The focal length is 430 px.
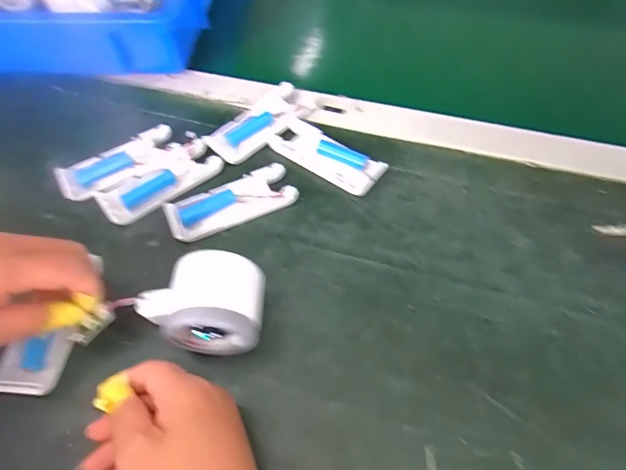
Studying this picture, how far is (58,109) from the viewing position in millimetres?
457

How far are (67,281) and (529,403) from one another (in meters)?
0.310

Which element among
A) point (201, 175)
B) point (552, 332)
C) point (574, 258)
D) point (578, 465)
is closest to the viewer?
point (578, 465)

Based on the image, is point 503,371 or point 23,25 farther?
point 23,25

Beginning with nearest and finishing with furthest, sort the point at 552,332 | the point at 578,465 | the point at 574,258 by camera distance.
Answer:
1. the point at 578,465
2. the point at 552,332
3. the point at 574,258

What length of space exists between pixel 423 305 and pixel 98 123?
1.196ft

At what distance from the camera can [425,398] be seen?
0.288 m

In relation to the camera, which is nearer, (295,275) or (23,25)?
(295,275)

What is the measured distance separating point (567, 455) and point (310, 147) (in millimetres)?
298

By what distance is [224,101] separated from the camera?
0.447 m

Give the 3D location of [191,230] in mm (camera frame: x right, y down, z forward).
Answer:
(-101, -4, 358)

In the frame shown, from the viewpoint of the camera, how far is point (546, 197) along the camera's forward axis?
37.2 centimetres

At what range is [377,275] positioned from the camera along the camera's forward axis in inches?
13.34

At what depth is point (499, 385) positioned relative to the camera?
0.289 metres

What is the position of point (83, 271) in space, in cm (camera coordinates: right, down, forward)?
(-15.2, 2.4, 28.8)

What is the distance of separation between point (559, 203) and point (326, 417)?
0.263 meters

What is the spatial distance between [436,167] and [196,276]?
23.1cm

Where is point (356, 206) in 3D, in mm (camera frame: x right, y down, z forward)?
(38, -24, 373)

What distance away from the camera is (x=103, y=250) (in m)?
0.350

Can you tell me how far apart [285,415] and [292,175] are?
0.662ft

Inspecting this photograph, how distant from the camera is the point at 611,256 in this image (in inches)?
13.25

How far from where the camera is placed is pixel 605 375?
288 mm

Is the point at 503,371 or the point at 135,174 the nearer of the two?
the point at 503,371
